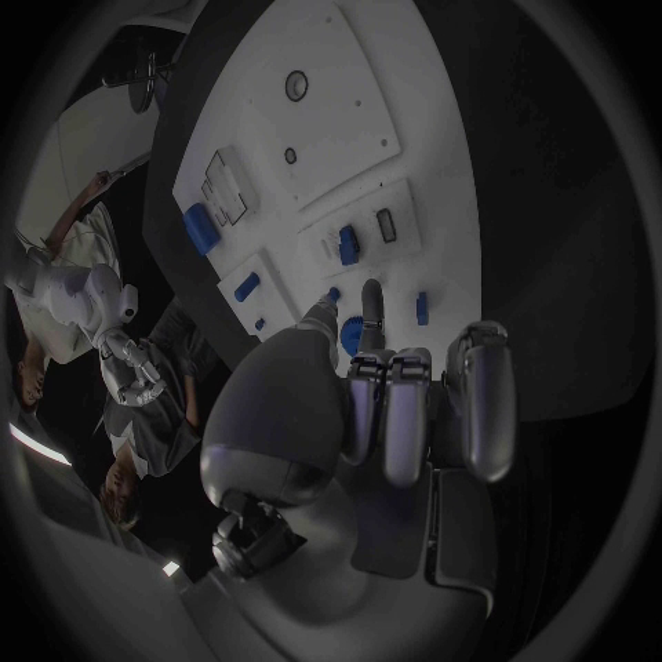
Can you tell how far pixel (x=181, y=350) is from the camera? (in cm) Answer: 78.8
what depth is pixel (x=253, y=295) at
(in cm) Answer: 27.5
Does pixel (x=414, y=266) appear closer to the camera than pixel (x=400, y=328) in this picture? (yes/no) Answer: yes
